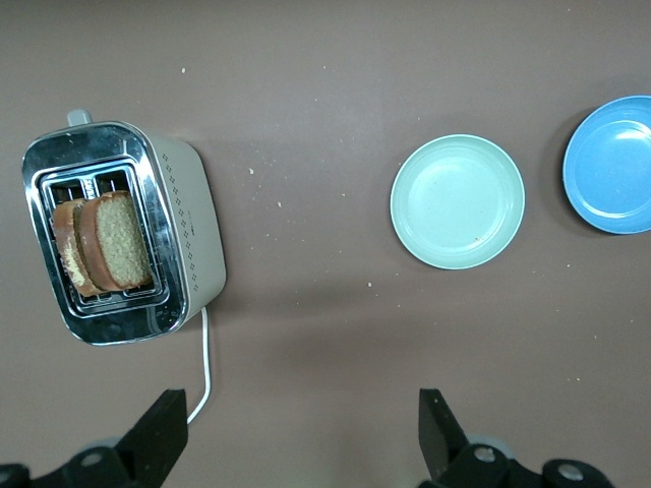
the slice @ (114, 249) distance from lens: 413 mm
the toaster @ (86, 160) distance from lens: 425 mm
the toaster @ (86, 160) left/right of gripper: left
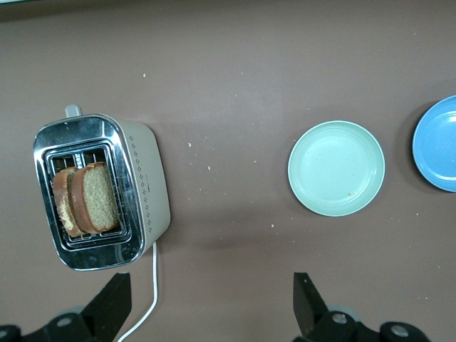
the slice @ (92, 192) distance from lens: 412 mm
the toaster @ (78, 140) distance from lens: 427 mm
the slice @ (92, 192) left/right of gripper: left
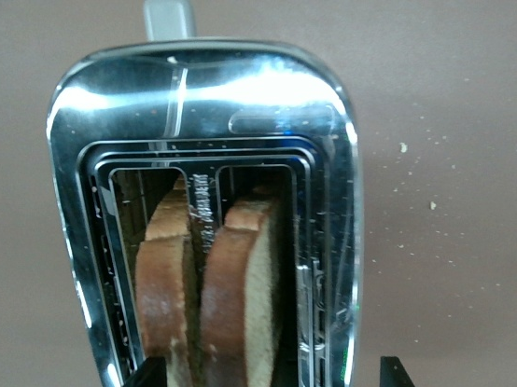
the toaster @ (216, 114) distance from lens: 160 mm
the slice @ (241, 328) distance from lens: 149 mm
the toaster @ (216, 114) left/right of gripper: left
